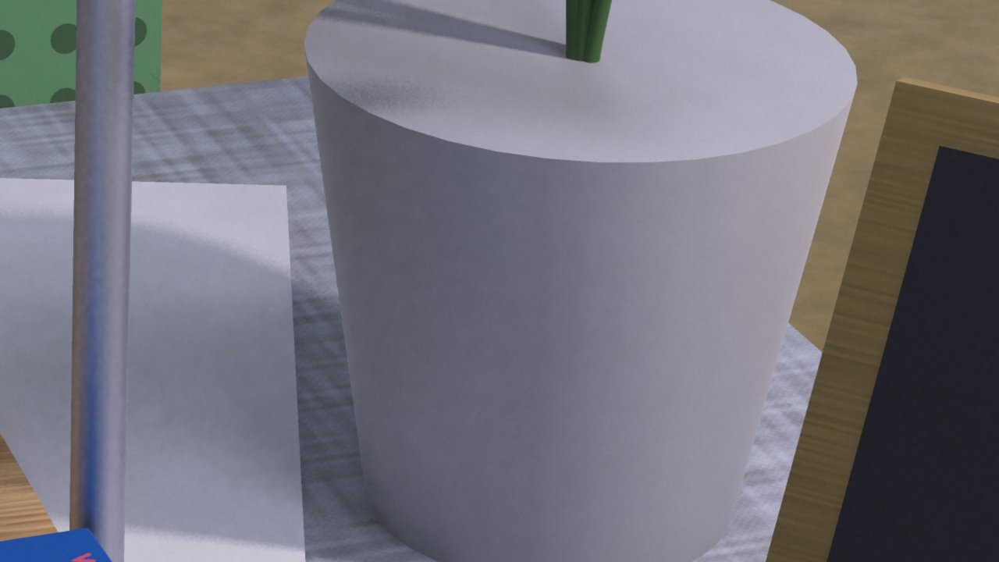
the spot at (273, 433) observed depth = 85.0 cm
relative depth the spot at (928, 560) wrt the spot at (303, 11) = -294.0 cm
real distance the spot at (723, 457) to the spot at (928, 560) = 25.5 cm
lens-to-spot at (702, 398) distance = 78.2 cm
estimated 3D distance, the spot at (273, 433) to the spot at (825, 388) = 31.2 cm
